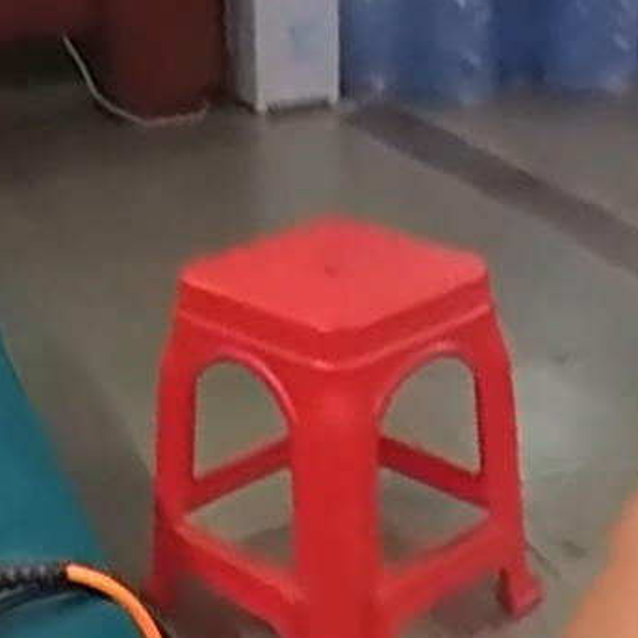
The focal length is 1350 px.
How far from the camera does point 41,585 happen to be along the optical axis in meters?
0.501

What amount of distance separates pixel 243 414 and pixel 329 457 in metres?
0.270

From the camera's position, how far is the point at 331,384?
1474 millimetres

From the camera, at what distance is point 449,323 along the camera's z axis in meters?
1.544

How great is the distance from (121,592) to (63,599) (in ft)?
0.074

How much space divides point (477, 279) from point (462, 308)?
4.0 centimetres

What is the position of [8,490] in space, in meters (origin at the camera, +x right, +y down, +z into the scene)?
(-0.139, 0.077, 0.593)

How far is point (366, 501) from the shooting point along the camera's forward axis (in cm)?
151.2

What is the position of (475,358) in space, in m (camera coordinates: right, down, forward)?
(0.180, 0.047, 1.585)

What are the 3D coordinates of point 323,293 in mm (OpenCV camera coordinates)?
(5, -27, 1527)

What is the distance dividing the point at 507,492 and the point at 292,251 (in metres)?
0.398

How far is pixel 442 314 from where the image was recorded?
1540 millimetres

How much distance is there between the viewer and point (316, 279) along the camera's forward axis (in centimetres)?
154.1

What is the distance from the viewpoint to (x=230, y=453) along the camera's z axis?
5.743 ft

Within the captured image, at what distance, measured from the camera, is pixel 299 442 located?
1.496 meters

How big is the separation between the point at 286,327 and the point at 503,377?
0.298 metres
